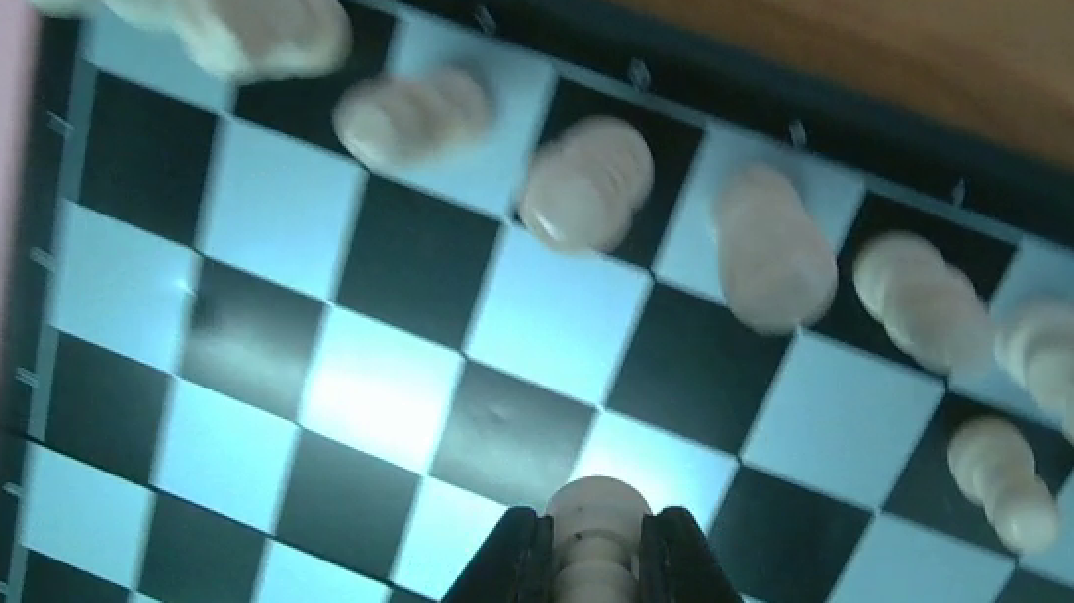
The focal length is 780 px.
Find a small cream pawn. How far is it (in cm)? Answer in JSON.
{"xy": [989, 451], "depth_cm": 15.0}
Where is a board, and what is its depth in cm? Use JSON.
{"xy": [289, 368], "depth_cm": 17.4}
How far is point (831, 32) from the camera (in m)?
0.156
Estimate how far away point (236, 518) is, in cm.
18.7
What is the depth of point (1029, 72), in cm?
15.3
